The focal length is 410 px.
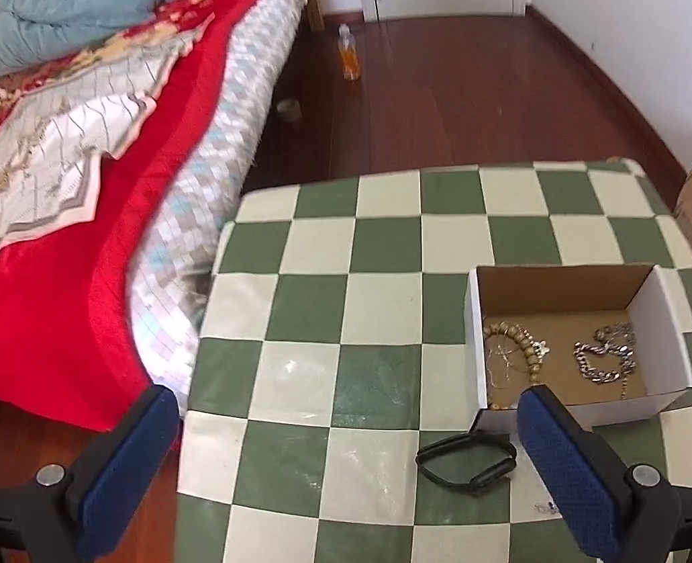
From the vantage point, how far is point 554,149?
1127mm

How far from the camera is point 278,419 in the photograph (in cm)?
34.0

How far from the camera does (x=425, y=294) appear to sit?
0.390m

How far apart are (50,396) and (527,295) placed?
0.683 meters

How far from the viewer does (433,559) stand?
0.832 ft

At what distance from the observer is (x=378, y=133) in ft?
4.187

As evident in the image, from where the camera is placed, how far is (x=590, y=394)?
0.302 metres

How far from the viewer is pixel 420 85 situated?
1.431m

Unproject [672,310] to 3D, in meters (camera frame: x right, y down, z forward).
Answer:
(0.267, 0.026, 0.259)

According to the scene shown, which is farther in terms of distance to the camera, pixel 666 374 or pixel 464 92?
pixel 464 92

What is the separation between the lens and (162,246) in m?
0.456

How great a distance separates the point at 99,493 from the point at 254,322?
34.1 cm

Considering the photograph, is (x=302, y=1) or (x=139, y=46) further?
(x=302, y=1)

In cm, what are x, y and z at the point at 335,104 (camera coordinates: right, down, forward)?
(-4.0, -65.4, 142.7)

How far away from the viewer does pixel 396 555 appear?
260mm

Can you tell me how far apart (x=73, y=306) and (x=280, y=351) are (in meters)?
0.252

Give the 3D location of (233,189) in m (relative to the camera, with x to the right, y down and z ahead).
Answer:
(-0.167, -0.135, 0.582)

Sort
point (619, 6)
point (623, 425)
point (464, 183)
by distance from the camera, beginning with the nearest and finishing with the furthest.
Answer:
point (623, 425) < point (464, 183) < point (619, 6)

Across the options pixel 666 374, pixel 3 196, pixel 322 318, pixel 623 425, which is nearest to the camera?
pixel 666 374

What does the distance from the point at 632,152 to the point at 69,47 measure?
218.6cm

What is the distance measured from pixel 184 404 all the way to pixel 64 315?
0.178m

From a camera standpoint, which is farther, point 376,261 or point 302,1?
point 302,1

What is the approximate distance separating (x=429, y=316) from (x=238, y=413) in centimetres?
19.6
